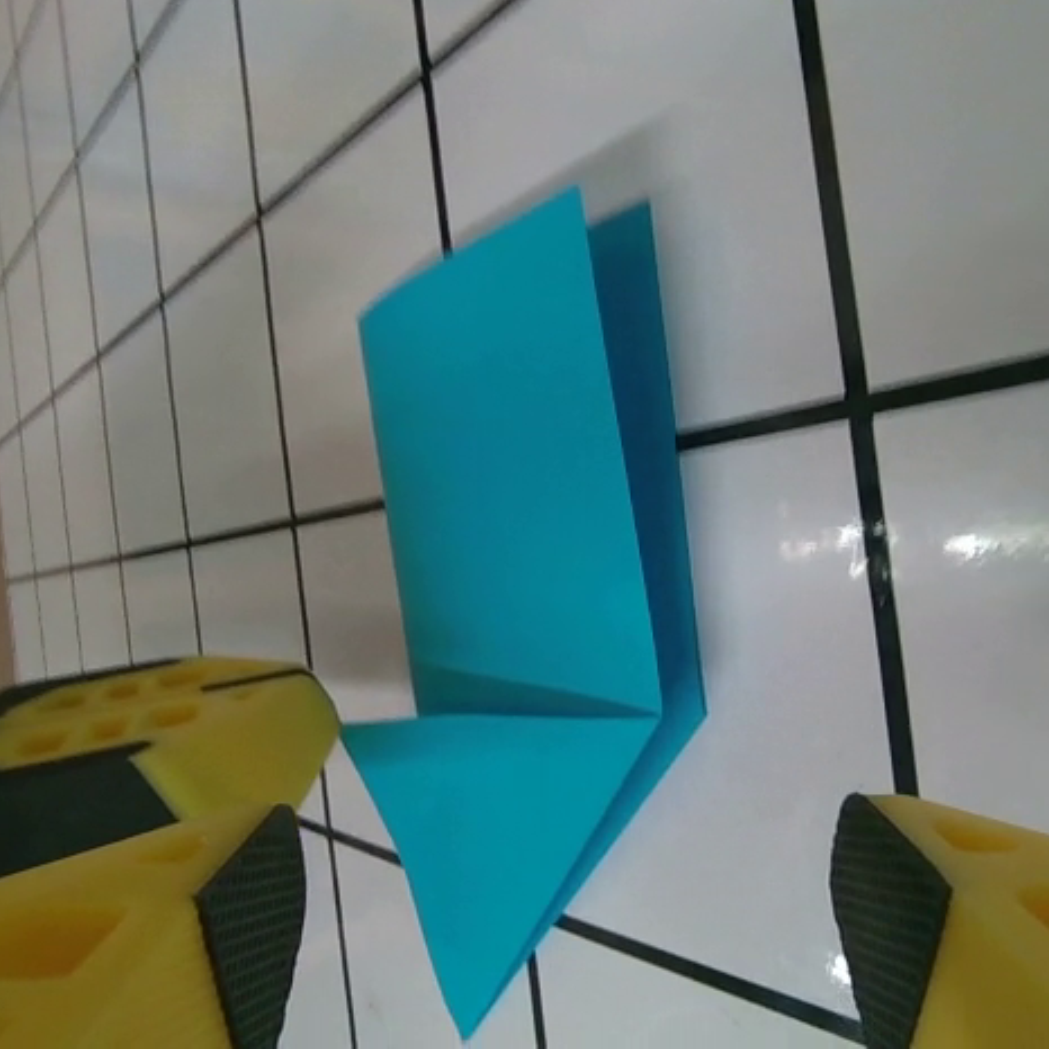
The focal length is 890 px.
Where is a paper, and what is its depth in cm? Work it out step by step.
Position in the image: (516, 368)
Edges: (472, 243), (546, 930)
Apparent size = √((546 − 472)² + (930 − 243)²) = 691 px
True size ≈ 15.0 cm
Depth = focal length × true size / apparent size = 890 × 15.0 / 691 = 19.3 cm
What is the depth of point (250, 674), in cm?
18.5
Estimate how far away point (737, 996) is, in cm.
16.3
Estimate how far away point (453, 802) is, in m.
0.205
